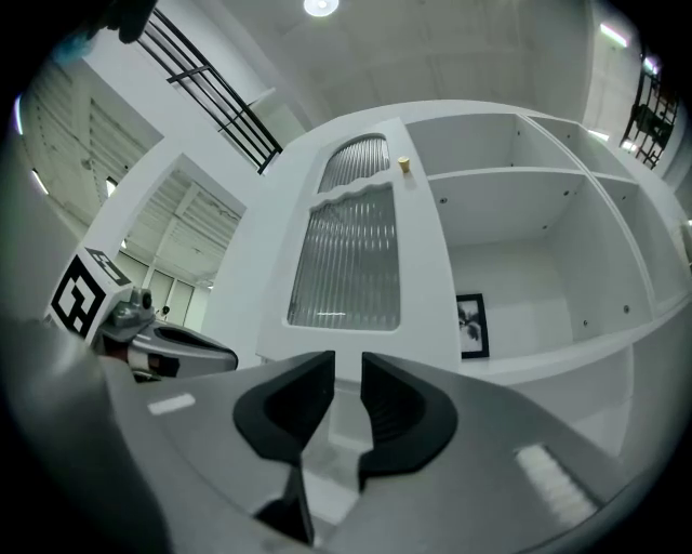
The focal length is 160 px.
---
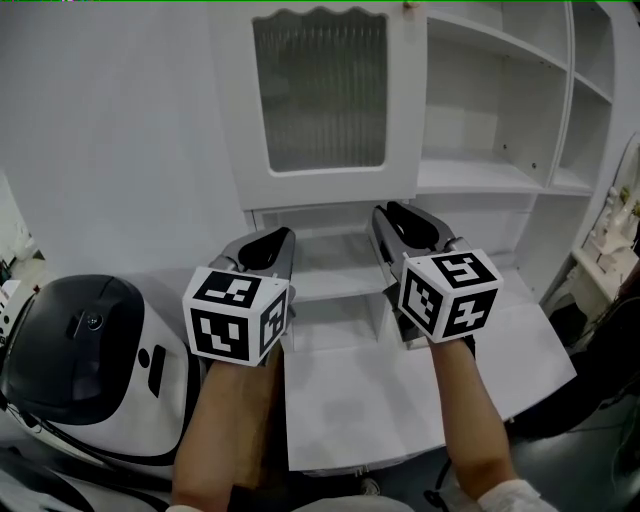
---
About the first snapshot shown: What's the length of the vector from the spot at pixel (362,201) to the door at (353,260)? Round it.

0.12 metres

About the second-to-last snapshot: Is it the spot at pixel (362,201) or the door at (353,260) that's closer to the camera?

The door at (353,260)

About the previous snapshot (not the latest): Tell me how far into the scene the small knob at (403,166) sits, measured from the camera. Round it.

0.25 metres

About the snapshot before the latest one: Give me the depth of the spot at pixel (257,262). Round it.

0.85 metres

